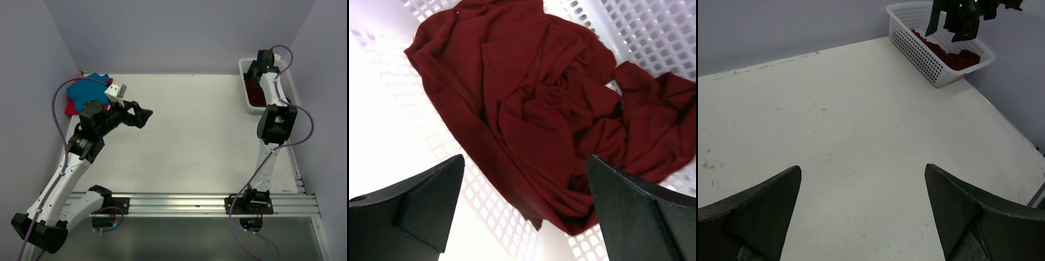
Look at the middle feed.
The separation between the fingertips and the maroon t-shirt at x=533, y=119 measures 3 inches.
